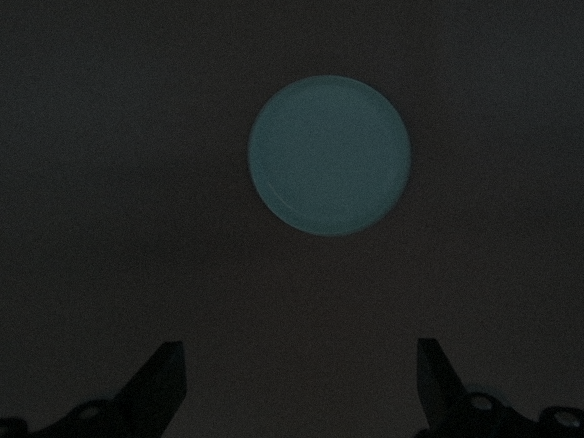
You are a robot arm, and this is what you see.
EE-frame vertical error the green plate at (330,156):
up by 8.5 cm
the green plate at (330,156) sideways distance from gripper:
right by 1.3 cm
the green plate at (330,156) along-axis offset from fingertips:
30.8 cm
